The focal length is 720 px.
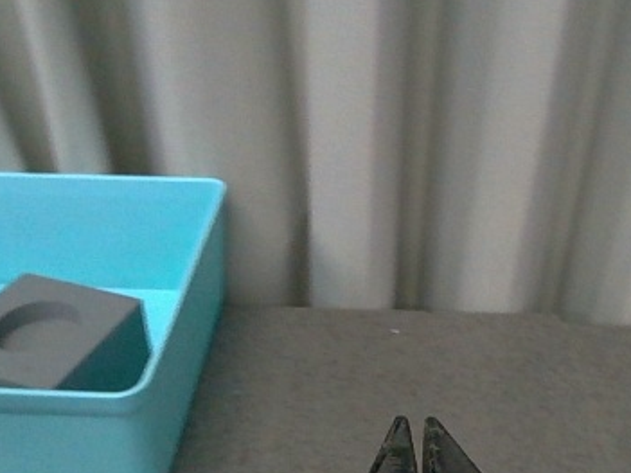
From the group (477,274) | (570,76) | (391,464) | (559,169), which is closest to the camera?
(391,464)

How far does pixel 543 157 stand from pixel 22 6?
1.210ft

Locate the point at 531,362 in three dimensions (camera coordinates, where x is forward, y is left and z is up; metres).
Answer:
(0.512, -0.157, -0.092)

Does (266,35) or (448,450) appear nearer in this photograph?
(448,450)

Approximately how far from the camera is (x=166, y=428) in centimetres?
40.5

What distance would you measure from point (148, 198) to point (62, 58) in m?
0.115

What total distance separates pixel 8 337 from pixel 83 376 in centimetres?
6.7

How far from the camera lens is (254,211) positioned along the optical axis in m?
0.569

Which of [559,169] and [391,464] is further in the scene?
[559,169]

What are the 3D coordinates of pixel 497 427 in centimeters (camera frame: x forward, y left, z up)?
(45.5, -11.8, -12.4)

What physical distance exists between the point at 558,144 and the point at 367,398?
22.5 centimetres

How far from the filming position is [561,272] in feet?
1.931

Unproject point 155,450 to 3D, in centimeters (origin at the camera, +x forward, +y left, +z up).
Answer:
(38.1, 8.6, -11.5)

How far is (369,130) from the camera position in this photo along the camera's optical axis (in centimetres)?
49.4

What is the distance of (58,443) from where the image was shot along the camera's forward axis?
362 millimetres

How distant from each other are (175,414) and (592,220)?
0.355m

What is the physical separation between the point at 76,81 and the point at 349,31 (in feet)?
0.650

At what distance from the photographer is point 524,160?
506 millimetres

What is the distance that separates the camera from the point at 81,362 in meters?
0.392

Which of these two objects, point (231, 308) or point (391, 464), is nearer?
point (391, 464)

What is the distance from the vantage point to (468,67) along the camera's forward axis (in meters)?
0.509

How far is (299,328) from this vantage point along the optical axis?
0.548 metres

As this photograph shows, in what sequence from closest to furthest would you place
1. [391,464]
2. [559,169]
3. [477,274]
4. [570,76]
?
[391,464], [570,76], [559,169], [477,274]
